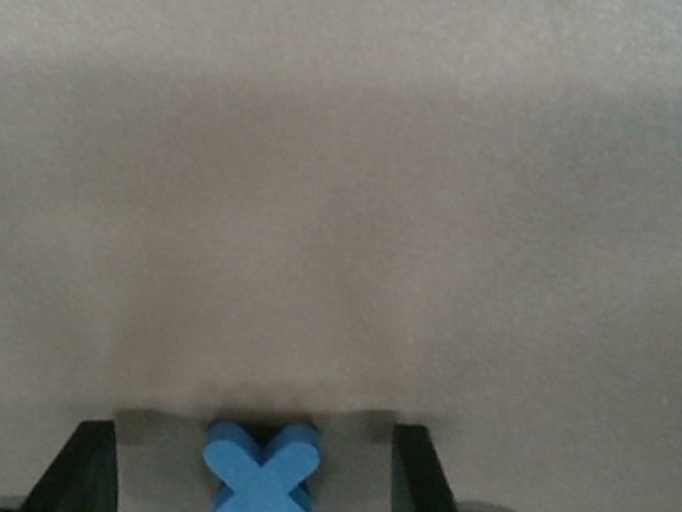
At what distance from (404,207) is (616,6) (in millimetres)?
55

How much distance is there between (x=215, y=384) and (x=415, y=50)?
0.261ft

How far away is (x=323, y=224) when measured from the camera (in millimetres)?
147

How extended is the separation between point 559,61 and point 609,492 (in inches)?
3.69

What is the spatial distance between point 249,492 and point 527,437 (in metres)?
0.060

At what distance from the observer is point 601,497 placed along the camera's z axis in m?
0.167

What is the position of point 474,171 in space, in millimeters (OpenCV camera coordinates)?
(26, -17, 145)

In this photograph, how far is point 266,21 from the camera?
135mm

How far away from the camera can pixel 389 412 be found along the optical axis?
0.159m

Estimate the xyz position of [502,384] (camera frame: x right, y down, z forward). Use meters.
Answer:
(0.034, 0.027, 0.158)

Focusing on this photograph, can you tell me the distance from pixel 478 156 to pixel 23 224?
9.2 cm

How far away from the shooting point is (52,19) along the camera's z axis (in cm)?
13.3

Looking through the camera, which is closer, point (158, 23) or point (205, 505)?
point (158, 23)

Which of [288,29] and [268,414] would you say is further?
[268,414]

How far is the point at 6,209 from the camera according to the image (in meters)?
0.143

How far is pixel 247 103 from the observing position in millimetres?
140

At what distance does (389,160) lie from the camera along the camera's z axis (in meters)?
0.144

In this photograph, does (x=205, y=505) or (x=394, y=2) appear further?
(x=205, y=505)

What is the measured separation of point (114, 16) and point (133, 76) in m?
0.012

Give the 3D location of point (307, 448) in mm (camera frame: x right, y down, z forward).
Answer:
(-7, 39, 153)

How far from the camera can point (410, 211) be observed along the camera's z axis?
14.7 cm
